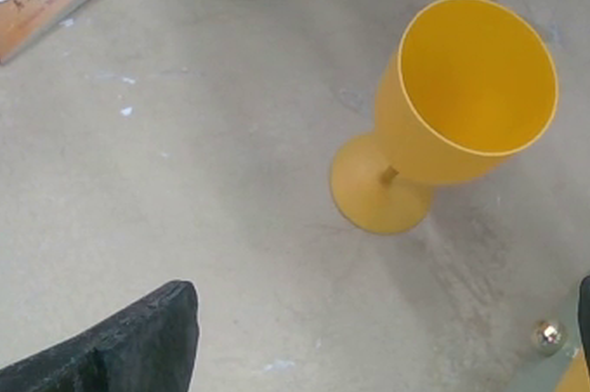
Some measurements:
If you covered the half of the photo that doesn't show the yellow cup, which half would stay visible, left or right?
Right.

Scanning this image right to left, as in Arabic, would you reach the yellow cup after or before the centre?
Before.

